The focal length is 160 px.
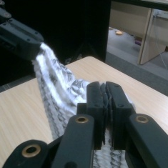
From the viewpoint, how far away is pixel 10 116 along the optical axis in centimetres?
48.8

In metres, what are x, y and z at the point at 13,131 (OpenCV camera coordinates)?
(-0.198, 0.136, 0.444)

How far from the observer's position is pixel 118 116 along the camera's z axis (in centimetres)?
7.6

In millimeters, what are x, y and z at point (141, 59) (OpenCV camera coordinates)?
(672, -290, 1782)

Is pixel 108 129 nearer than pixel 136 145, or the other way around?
pixel 136 145

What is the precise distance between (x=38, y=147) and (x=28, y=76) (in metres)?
1.403

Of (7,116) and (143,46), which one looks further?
(143,46)

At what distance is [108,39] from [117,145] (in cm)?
252.4

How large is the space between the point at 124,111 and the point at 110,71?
0.610 meters

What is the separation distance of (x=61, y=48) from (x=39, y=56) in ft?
4.358

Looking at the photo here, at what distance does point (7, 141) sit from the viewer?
420mm

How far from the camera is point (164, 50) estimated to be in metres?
2.097

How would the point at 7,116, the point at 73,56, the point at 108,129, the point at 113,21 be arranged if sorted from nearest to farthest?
the point at 108,129 < the point at 7,116 < the point at 73,56 < the point at 113,21

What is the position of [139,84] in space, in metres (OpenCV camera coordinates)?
(0.218, 0.000, 0.601)

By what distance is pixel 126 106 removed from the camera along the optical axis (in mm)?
76

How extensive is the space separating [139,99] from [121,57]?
152.3 cm

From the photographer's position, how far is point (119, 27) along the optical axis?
1877 millimetres

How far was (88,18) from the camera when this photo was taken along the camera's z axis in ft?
4.856

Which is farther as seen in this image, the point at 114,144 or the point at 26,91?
the point at 26,91

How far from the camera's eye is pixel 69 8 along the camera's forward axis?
1295 millimetres

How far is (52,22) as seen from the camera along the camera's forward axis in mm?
1254

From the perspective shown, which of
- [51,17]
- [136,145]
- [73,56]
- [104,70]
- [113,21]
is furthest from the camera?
[113,21]

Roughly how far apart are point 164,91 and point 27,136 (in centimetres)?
140.1
